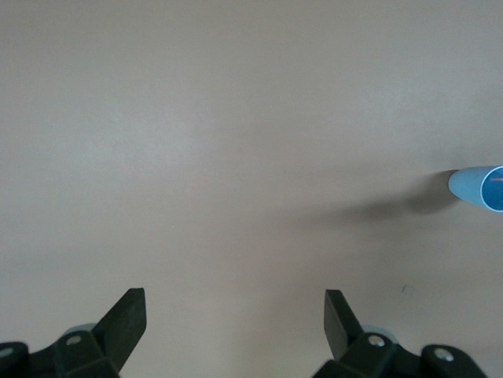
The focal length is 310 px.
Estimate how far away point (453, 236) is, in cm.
62.7
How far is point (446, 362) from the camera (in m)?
0.092
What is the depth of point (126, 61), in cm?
57.0
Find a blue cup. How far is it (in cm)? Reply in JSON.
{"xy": [477, 185], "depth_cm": 52.3}
